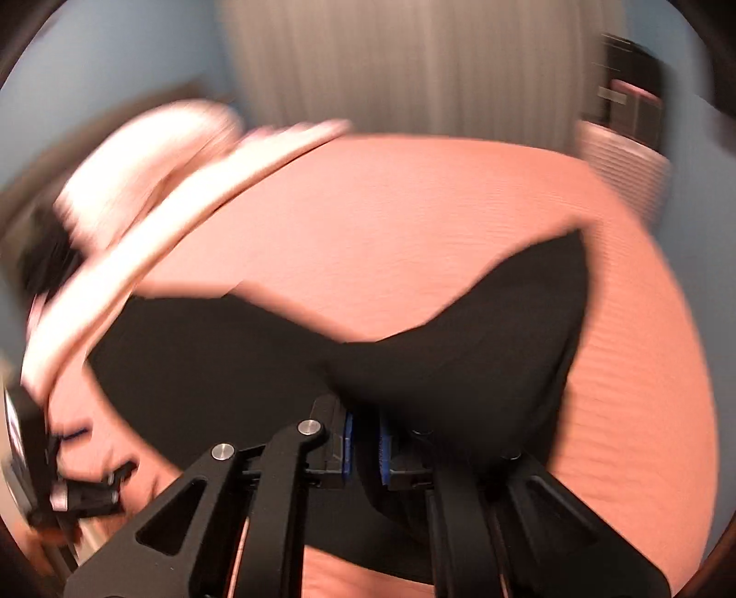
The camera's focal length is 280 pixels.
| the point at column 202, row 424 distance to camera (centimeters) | 24.9 |
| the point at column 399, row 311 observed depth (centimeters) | 32.9 |
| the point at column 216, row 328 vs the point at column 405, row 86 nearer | point at column 216, row 328 |
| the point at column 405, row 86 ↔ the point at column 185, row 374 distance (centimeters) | 157.0 |
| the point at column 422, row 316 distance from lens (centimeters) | 31.8 |
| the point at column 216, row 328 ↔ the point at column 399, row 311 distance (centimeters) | 24.1 |
